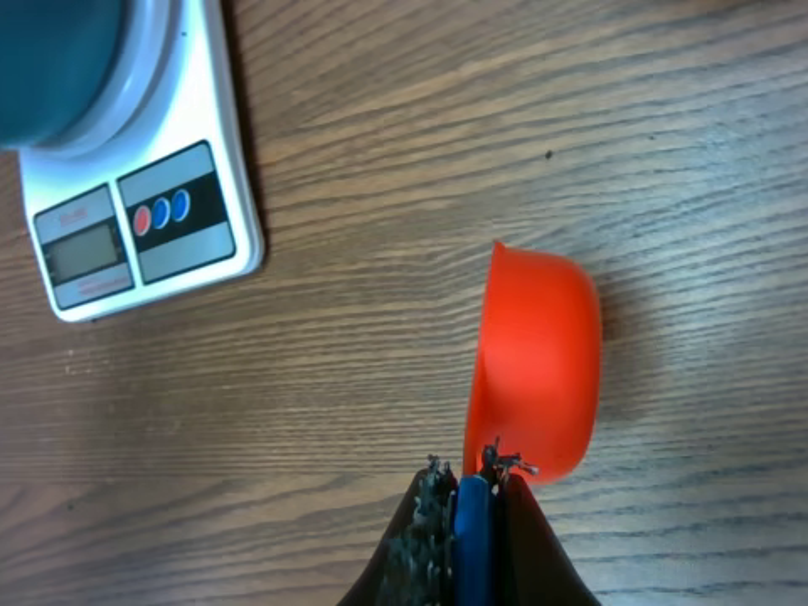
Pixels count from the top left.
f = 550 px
the orange scoop max extent: 2.0 inches
closest between the scale and the orange scoop: the orange scoop
